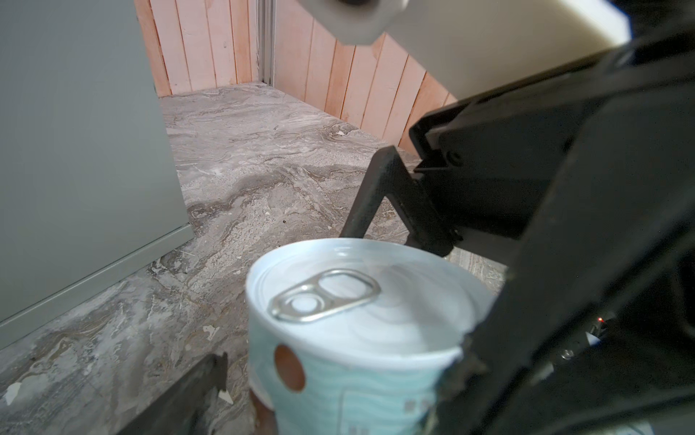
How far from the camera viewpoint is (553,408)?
54 millimetres

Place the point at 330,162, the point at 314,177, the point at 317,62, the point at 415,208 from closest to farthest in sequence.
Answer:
the point at 415,208, the point at 314,177, the point at 330,162, the point at 317,62

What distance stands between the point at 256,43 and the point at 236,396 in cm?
79.0

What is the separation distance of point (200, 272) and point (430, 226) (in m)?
0.231

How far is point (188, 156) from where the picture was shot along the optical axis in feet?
1.247

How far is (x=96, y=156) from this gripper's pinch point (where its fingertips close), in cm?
20.8

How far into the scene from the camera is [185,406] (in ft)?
0.242

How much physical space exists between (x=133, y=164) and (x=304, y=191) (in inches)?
8.67

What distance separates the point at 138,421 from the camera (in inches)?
2.61

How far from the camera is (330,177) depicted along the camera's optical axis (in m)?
0.427

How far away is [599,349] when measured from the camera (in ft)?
0.203

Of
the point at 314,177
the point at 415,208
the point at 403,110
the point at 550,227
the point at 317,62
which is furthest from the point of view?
the point at 317,62

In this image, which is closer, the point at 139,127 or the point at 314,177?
the point at 139,127

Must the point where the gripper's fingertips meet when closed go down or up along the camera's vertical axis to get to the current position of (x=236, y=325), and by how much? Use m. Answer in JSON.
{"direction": "down", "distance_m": 0.036}

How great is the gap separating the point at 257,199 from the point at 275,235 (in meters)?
0.070

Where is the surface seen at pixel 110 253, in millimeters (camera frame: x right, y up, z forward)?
(-198, -24, 209)

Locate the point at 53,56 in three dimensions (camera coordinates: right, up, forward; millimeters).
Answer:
(-156, 86, 132)

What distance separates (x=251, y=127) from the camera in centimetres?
49.0

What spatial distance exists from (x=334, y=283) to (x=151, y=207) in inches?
8.74

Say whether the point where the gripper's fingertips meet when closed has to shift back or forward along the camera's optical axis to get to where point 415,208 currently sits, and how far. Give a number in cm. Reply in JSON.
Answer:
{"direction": "forward", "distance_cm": 3.7}

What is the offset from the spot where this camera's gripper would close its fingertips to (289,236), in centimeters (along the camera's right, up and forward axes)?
(-6.5, 3.5, 21.7)

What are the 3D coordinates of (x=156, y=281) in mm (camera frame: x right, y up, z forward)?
(-177, -52, 235)

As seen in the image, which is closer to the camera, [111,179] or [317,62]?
[111,179]

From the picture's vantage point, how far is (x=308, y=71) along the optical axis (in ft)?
2.264

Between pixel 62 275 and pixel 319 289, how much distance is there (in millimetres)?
237

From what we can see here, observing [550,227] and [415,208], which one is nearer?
[550,227]

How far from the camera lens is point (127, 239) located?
21.6cm
